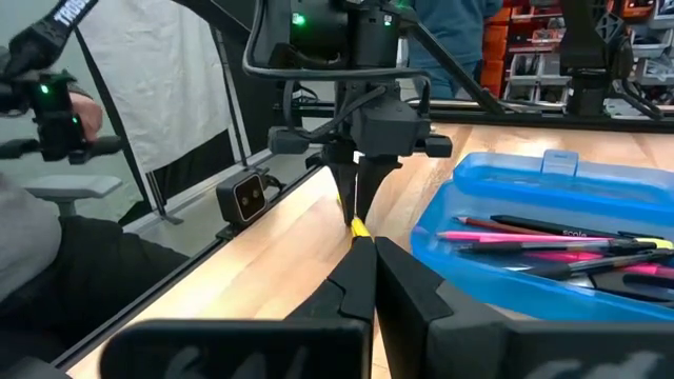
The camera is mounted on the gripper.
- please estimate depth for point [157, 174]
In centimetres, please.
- 215 cm, roughly.
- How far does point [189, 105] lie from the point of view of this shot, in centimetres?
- About 229 cm from the camera.
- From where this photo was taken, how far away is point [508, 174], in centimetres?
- Approximately 45 cm.
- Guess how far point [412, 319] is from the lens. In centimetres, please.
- I'd estimate 6 cm.
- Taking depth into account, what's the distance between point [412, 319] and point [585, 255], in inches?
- Straight line: 11 in.
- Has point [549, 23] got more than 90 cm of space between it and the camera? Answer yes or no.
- Yes
